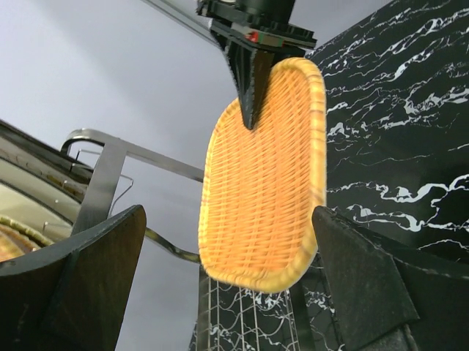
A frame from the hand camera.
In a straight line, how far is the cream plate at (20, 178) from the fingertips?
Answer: About 283 mm from the cream plate at (20, 178).
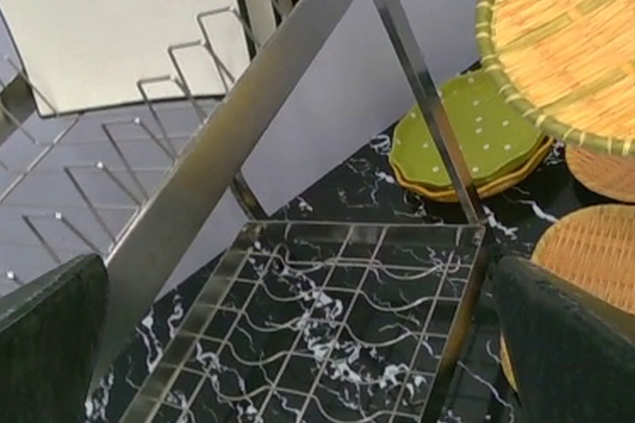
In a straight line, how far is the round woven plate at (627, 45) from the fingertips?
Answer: About 283 mm from the round woven plate at (627, 45).
